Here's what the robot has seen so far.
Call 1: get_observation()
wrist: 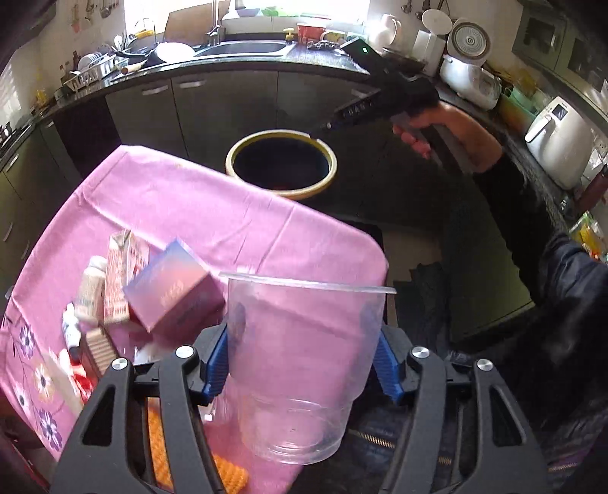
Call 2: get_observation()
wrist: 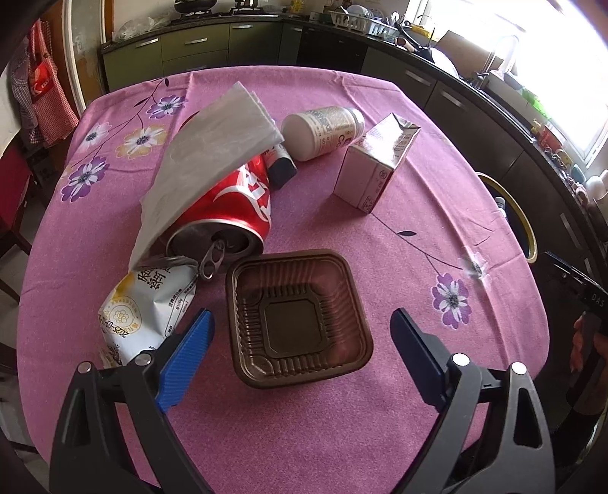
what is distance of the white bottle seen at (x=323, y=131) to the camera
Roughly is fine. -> It's about 188 millimetres away.
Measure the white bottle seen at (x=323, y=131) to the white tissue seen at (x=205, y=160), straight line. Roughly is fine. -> Around 123 millimetres.
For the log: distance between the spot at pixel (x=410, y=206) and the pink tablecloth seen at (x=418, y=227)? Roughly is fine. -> Around 26 millimetres.
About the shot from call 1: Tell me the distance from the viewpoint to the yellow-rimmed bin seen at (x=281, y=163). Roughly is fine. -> It's 581 millimetres away.
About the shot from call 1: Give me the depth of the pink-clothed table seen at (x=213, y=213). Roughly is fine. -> The camera is 316 millimetres from the pink-clothed table seen at (x=213, y=213).
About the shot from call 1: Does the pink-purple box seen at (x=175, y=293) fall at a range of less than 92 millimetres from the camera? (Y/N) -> N
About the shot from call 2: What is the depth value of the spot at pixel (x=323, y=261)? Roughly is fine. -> Depth: 138 millimetres.
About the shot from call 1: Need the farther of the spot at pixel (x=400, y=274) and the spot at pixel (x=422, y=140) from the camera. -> The spot at pixel (x=400, y=274) is farther.
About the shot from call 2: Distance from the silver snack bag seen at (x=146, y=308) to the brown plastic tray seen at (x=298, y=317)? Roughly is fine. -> Around 89 millimetres.
